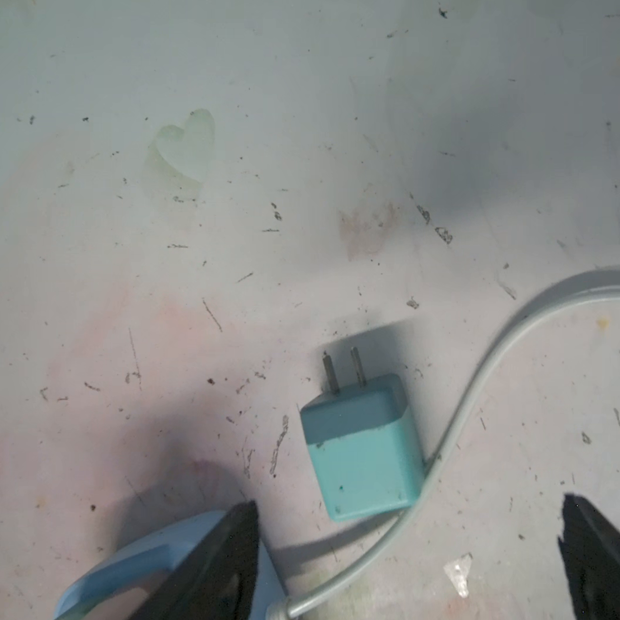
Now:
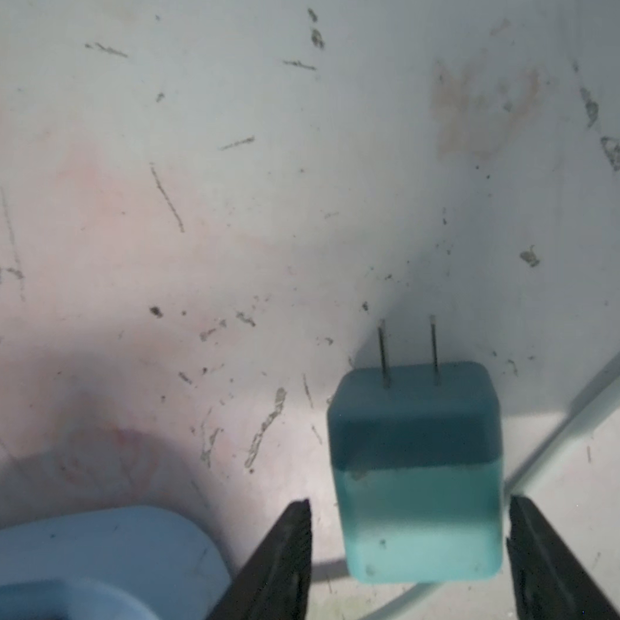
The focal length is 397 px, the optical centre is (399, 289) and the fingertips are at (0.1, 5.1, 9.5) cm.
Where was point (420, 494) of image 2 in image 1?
[356, 450]
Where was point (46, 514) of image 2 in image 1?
[155, 529]
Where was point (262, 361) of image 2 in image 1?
[272, 400]
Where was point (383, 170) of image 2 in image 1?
[322, 274]
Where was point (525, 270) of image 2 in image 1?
[411, 311]
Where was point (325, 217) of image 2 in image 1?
[295, 306]
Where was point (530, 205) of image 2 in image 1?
[406, 273]
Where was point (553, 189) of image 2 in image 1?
[416, 262]
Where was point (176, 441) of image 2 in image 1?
[228, 463]
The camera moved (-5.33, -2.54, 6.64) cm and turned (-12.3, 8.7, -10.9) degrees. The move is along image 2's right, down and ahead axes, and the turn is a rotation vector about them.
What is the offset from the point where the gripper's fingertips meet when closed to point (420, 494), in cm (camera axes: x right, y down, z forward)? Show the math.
Same point in image 1: (356, 450)
Lens distortion: small
With the camera's turn undone = (356, 450) rotated by (12.3, -8.7, 10.9) degrees = (277, 345)
Shift in y = 345 - 494 = -149 px
Pixels from centre = 345 - 289 = 56 px
Depth = (focal length * move down - pixels from centre * move ahead) / shift = (397 * (-2.54) - 56 * 6.64) / (-149) = (-1008.38 - 371.84) / (-149) = -1380.22 / (-149) = 9.3 cm
Right of the camera: about 0.5 cm
Down from the camera: about 4.4 cm
From the fingertips = (right, down, depth) - fingertips = (0.5, 4.4, 9.3) - (0.1, 5.1, 9.5) = (0.4, -0.7, -0.2) cm
Would the fingertips close on that exact spot? yes
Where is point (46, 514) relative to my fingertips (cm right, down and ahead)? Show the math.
Same point in image 1: (155, 529)
Lens distortion: small
With the camera's turn undone = (155, 529) rotated by (12.3, -8.7, 10.9) degrees = (56, 390)
Shift in y = 390 - 514 = -124 px
Pixels from centre = 390 - 289 = 101 px
Depth = (focal length * move down - pixels from centre * move ahead) / shift = (397 * (-2.54) - 101 * 6.64) / (-124) = (-1008.38 - 670.64) / (-124) = -1679.02 / (-124) = 13.5 cm
Right of the camera: about -12.1 cm
Down from the camera: about 7.1 cm
From the fingertips = (right, down, depth) - fingertips = (-12.1, 7.1, 13.5) - (0.1, 5.1, 9.5) = (-12.2, 2.0, 4.0) cm
Would the fingertips close on that exact spot? no
